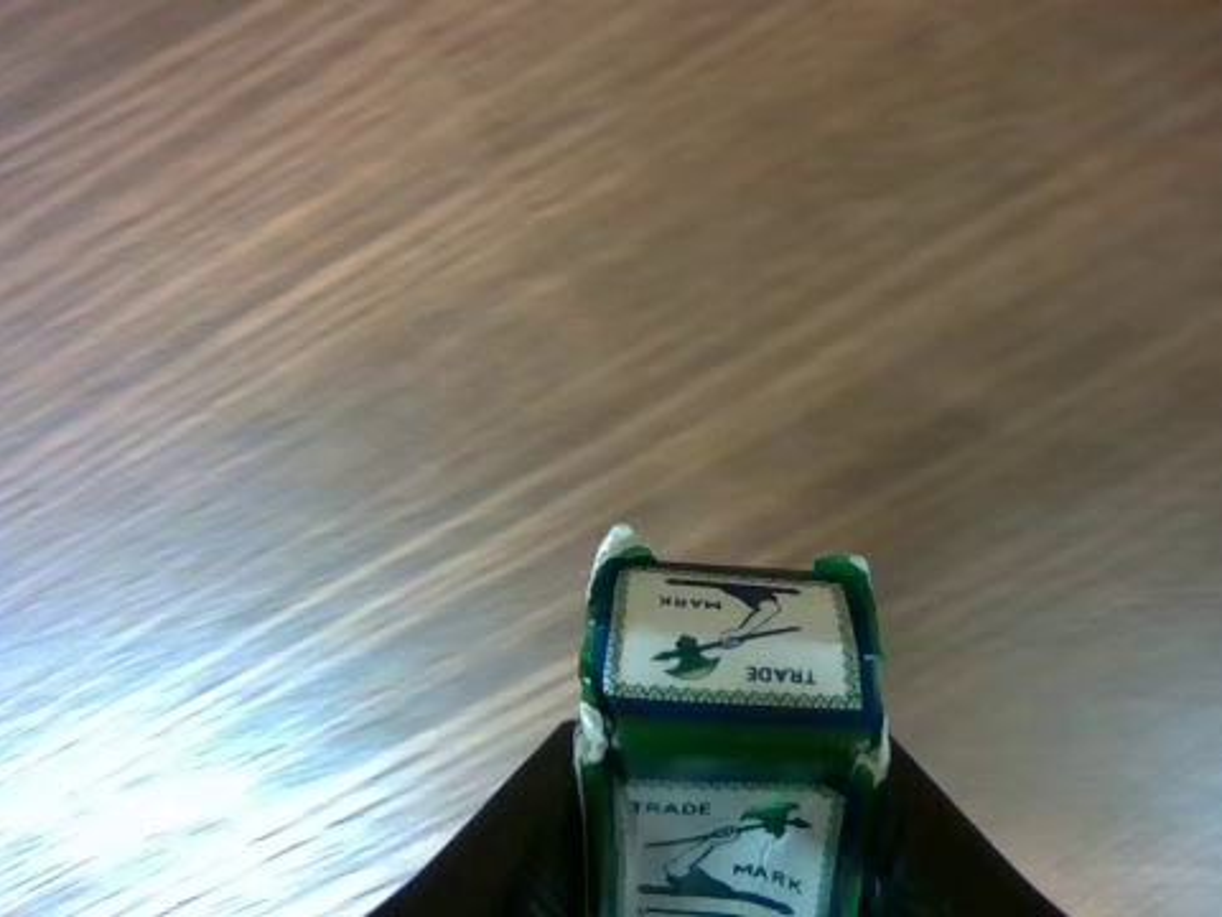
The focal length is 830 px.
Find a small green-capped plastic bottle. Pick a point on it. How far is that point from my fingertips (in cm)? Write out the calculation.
Where the fingertips would meet: pixel (721, 759), depth ≈ 9.5 cm
Small green-capped plastic bottle: pixel (734, 734), depth ≈ 7.3 cm
Forward = object depth - fingertip depth = 7.3 - 9.5 = -2.2 cm
Right of the fingertips ≈ 0.1 cm
Down from the fingertips ≈ -1.0 cm
Total distance = sqrt(forward^2 + right^2 + down^2) = sqrt((-2.2)^2 + 0.1^2 + (-1.0)^2) = 2.4 cm
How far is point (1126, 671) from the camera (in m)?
0.13
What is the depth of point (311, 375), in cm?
13.2
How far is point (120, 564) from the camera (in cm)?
13.2
